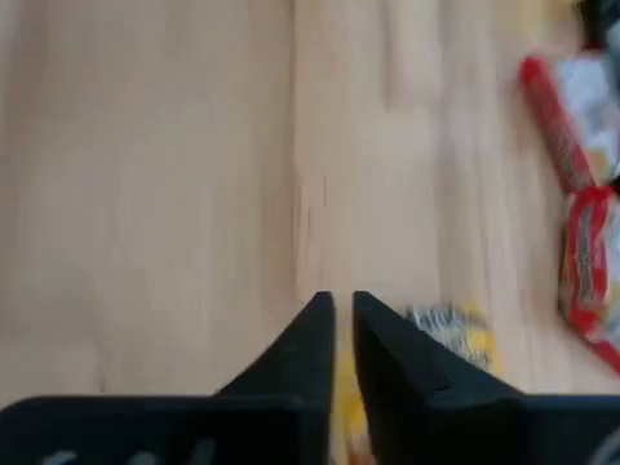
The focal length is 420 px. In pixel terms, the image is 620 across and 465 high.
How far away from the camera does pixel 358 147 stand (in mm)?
270

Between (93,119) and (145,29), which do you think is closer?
(93,119)

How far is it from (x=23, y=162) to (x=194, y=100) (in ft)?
0.277

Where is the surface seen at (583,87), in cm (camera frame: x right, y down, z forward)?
(24.7, -13.1, 37.9)

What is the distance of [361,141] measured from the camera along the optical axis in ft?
0.895

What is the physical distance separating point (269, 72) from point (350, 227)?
0.339 ft

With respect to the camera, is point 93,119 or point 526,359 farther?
point 526,359

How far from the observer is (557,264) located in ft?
1.192

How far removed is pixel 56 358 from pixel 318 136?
6.97 inches

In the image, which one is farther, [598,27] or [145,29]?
[598,27]

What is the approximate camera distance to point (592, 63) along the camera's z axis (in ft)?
1.298

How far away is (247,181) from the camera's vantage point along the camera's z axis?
8.79 inches

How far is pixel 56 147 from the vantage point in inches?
7.04

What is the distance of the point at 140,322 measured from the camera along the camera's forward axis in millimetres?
181

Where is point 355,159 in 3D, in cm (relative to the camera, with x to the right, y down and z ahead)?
(2.9, -4.6, 26.7)

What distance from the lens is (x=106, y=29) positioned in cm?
20.2

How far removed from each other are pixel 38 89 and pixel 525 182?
356 millimetres
